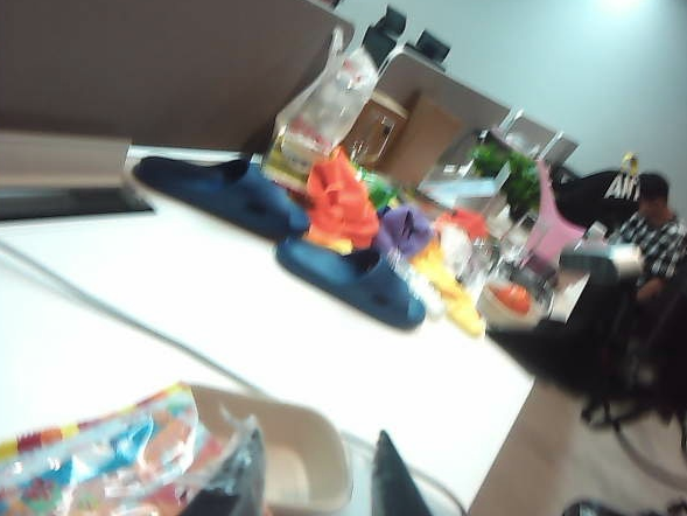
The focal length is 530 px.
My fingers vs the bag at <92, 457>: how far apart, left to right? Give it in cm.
12.9 cm left.

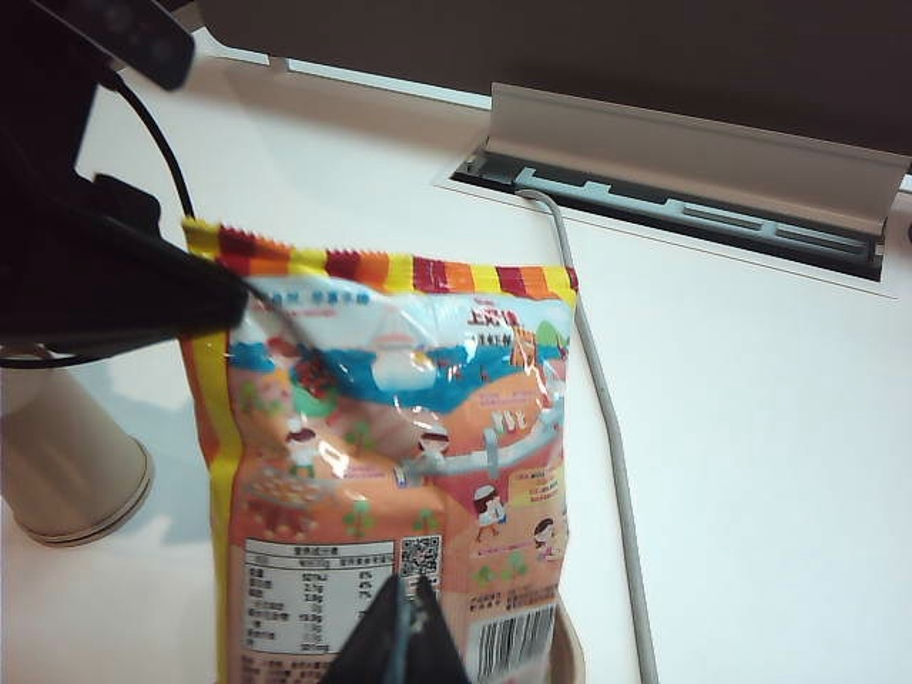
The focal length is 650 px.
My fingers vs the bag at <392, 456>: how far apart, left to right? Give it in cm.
1.3 cm left.

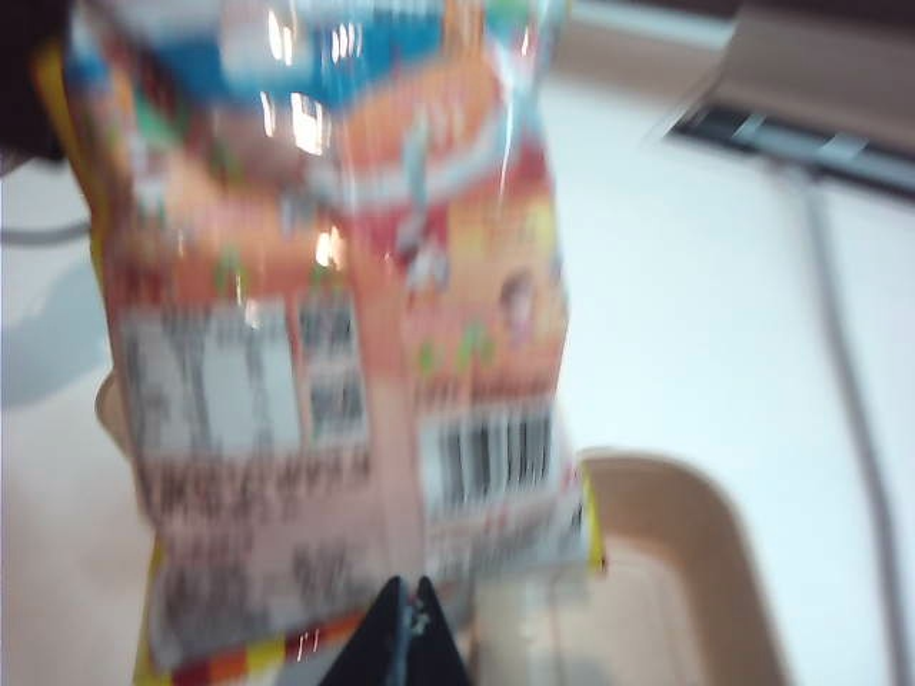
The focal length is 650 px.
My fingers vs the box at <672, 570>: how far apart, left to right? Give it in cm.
9.7 cm right.

